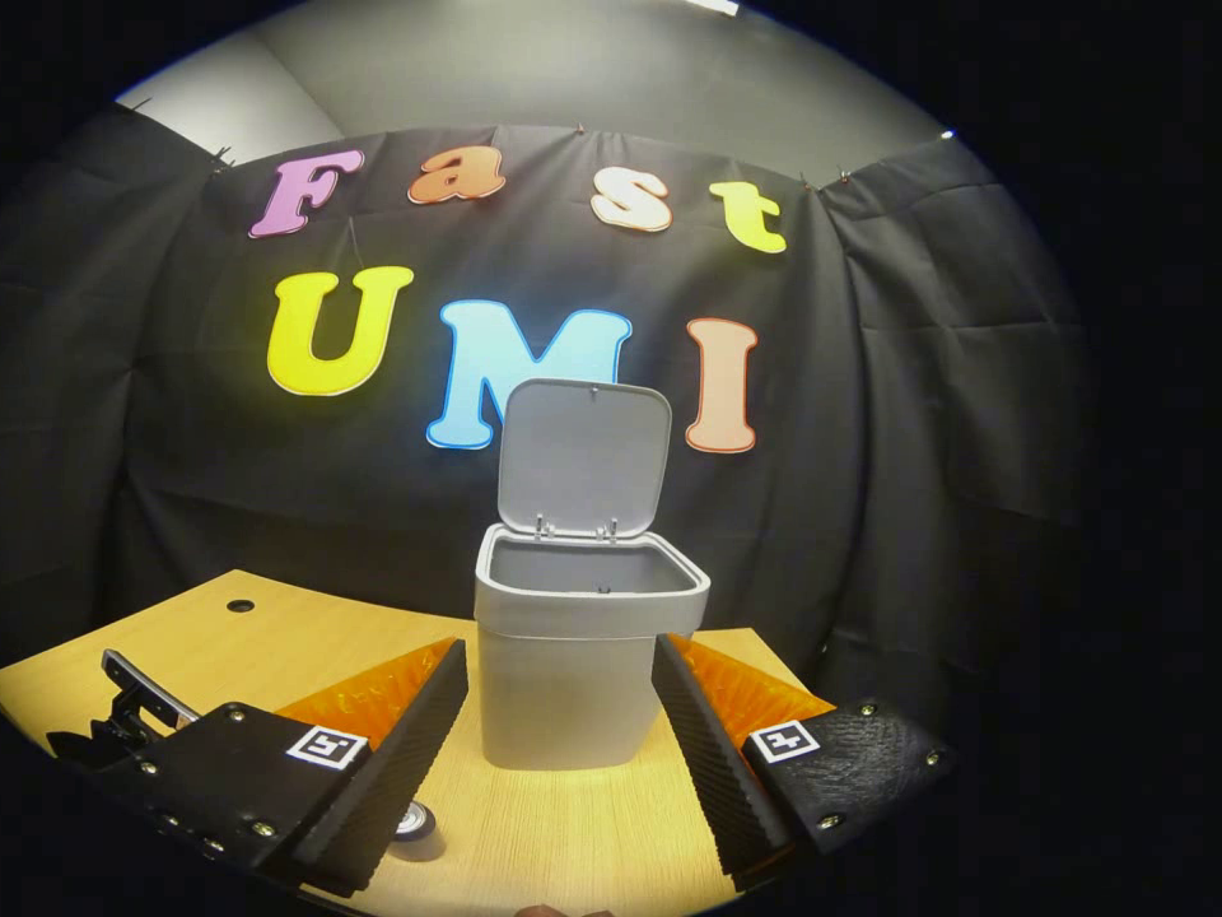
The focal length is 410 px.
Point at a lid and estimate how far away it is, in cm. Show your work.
Location: (586, 428)
Endpoints: (500, 452), (665, 466)
Apparent size = sqrt((665 - 500)^2 + (466 - 452)^2) = 166 px
Physical size ≈ 19.6 cm
Depth = focal length * physical size / apparent size = 410 * 19.6 / 166 = 48.4 cm
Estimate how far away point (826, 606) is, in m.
0.767
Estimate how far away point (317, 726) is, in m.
0.064
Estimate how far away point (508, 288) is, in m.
0.666
